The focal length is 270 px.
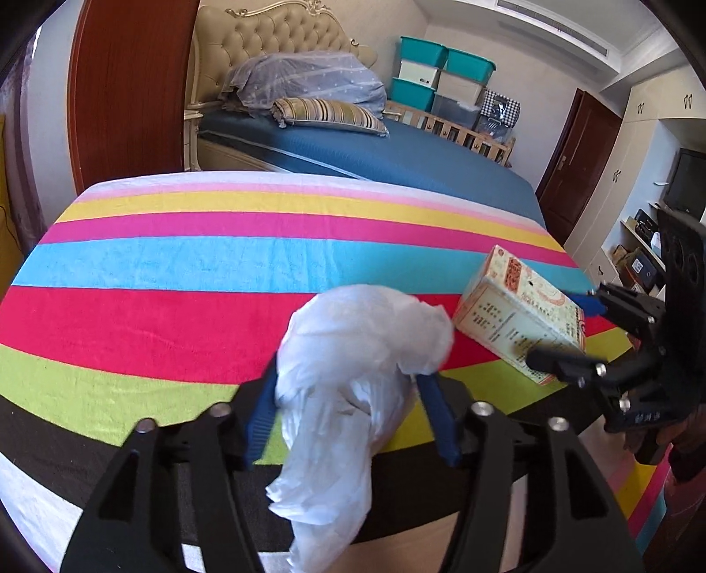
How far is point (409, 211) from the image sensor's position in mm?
318

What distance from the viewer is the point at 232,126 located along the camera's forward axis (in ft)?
3.79

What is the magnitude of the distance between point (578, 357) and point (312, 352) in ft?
0.47

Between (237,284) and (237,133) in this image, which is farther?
(237,133)

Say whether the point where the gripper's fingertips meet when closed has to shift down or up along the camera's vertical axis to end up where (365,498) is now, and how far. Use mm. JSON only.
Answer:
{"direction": "down", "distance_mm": 38}

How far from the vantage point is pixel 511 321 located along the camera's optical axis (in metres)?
0.15

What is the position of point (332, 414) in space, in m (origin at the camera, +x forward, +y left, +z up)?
(0.088, 0.007, -0.043)

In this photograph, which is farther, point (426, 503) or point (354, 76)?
point (354, 76)

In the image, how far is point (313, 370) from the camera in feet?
0.31

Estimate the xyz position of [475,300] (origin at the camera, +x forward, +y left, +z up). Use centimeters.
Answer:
(16.2, -7.9, -0.6)

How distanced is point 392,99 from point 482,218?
342.6 centimetres

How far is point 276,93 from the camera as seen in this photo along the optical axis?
1.17 metres

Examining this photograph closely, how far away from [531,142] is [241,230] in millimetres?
4166

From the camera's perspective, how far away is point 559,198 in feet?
9.07

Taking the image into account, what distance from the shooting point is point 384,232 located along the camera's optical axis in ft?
0.88

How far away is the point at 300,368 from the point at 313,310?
0.03m

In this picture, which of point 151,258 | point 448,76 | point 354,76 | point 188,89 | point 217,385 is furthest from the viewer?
point 448,76

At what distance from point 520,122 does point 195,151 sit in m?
3.88

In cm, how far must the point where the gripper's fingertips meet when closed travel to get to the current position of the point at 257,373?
5.3

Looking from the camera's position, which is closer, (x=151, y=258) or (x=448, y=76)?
(x=151, y=258)

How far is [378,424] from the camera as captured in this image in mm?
91

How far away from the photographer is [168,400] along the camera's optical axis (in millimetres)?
111

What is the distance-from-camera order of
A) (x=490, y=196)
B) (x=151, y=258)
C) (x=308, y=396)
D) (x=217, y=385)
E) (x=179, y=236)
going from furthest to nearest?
1. (x=490, y=196)
2. (x=179, y=236)
3. (x=151, y=258)
4. (x=217, y=385)
5. (x=308, y=396)

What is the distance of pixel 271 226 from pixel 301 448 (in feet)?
0.65

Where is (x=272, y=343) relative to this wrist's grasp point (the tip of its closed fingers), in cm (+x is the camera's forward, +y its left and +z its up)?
(2.3, 4.7, 0.4)

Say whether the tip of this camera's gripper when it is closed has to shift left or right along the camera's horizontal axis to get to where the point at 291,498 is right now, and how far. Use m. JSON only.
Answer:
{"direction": "left", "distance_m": 0.021}

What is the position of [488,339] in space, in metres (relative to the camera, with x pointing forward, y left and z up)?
(0.175, -0.097, -0.035)
